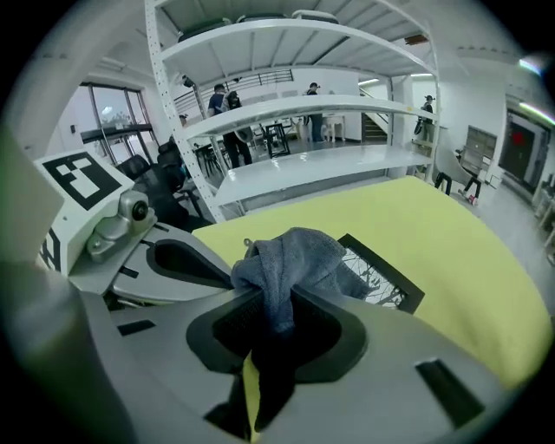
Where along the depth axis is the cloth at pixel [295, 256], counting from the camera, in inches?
4.3
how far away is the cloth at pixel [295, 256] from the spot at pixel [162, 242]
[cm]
12.6
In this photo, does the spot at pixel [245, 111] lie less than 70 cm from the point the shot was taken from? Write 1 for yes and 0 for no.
1
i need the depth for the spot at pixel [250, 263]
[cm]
10.4
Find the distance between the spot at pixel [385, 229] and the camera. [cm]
17.6
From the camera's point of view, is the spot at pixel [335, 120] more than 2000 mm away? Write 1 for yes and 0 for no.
1
